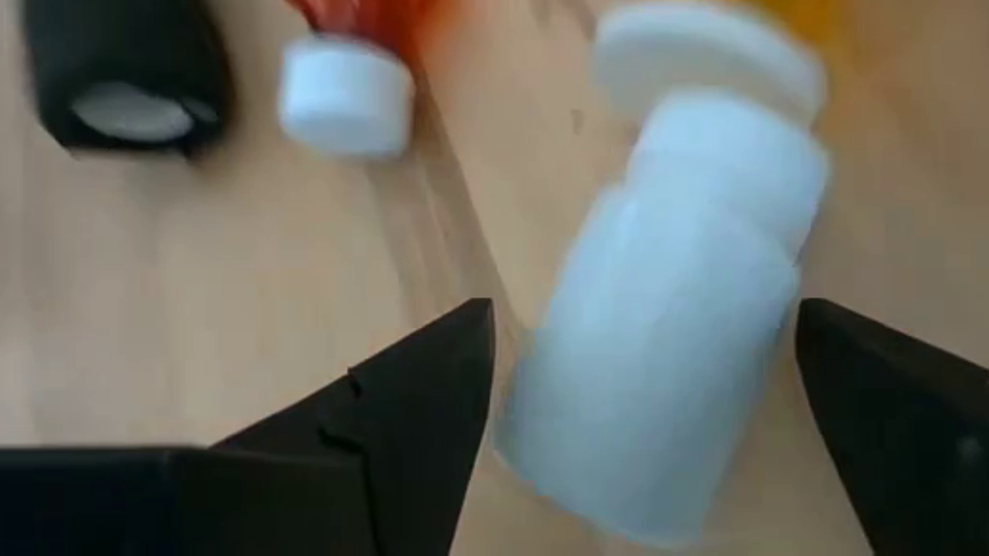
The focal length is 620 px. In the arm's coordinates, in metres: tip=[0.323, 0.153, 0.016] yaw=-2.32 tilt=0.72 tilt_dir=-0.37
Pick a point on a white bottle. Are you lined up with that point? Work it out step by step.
White bottle: at (642, 374)
Going straight down, the gripper lands at: (642, 322)
Offset right in the image ~ 0.002 m
Offset up in the image ~ -0.010 m
Image right, in the arm's axes = (cos(yaw), sin(yaw)) = (cos(-2.32), sin(-2.32)) = (-0.681, -0.732)
Image up, in the arm's axes = (-sin(yaw), cos(yaw)) = (0.732, -0.681)
Move = offset right * image right + offset up * image up = 0.002 * (-0.681, -0.732) + (-0.010) * (0.732, -0.681) = (-0.009, 0.005) m
Goal = tip + move = (0.323, 0.153) + (-0.009, 0.005) = (0.314, 0.158) m
Distance to move = sqrt((-0.009)**2 + 0.005**2) = 0.010 m
Lined up (within 0.02 m)? 0.010 < 0.02, so yes
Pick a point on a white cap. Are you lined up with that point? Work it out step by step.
White cap: at (346, 88)
Going straight down, the gripper lands at: (642, 322)
Offset right in the image ~ -0.067 m
Offset up in the image ~ 0.055 m
Image right, in the arm's axes = (cos(yaw), sin(yaw)) = (cos(-2.32), sin(-2.32)) = (-0.681, -0.732)
Image up, in the arm's axes = (-sin(yaw), cos(yaw)) = (0.732, -0.681)
Move = offset right * image right + offset up * image up = -0.067 * (-0.681, -0.732) + 0.055 * (0.732, -0.681) = (0.086, 0.012) m
Goal = tip + move = (0.323, 0.153) + (0.086, 0.012) = (0.409, 0.165) m
Distance to move = sqrt(0.086**2 + 0.012**2) = 0.087 m
Lined up (within 0.02 m)? 0.087 >= 0.02, so no
